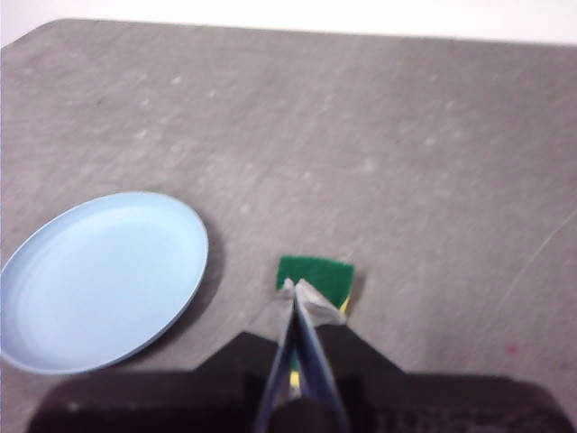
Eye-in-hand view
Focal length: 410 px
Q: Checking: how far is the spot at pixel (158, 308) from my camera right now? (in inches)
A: 14.8 inches
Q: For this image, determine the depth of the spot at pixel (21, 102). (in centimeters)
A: 67.8 centimeters
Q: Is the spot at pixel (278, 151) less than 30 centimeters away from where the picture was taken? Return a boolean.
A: false
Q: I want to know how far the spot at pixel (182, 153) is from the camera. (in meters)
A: 0.544 meters
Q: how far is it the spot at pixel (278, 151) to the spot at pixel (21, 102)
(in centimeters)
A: 47.1 centimeters
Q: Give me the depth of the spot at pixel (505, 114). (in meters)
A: 0.534 meters
